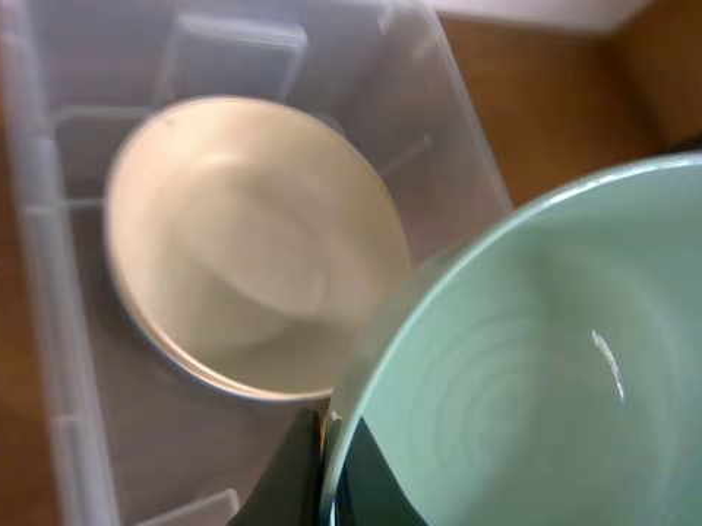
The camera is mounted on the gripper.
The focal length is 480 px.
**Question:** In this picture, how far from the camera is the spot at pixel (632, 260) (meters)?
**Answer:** around 0.137 meters

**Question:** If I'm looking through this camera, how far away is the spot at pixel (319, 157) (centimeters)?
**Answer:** around 35.6 centimeters

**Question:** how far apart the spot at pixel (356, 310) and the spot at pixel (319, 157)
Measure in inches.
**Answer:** around 4.6 inches

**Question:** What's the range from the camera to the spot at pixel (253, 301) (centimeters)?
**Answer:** around 32.4 centimeters

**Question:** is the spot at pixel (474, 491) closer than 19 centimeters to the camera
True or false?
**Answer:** true

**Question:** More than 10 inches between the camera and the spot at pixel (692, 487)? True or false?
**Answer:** false

